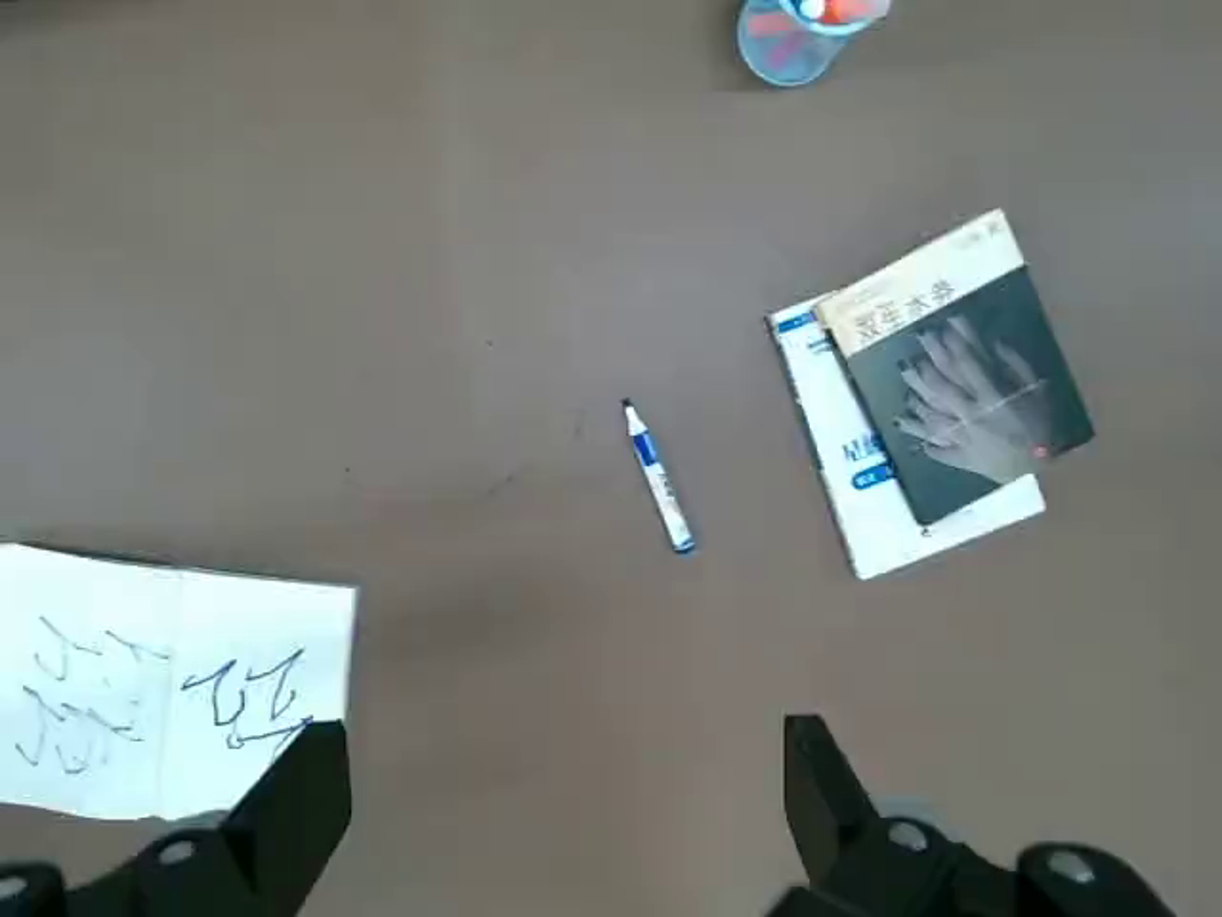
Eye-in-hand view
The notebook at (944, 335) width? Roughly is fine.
approx. 16 centimetres
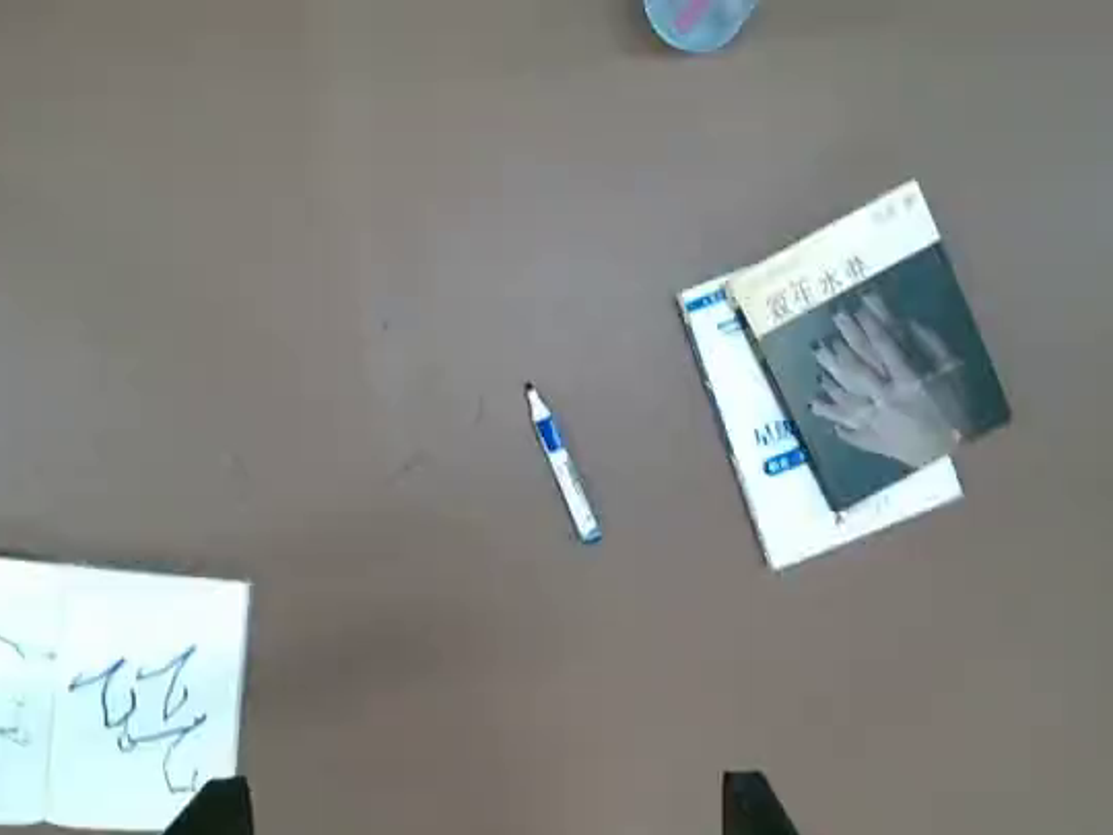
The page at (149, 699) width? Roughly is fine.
approx. 14 centimetres
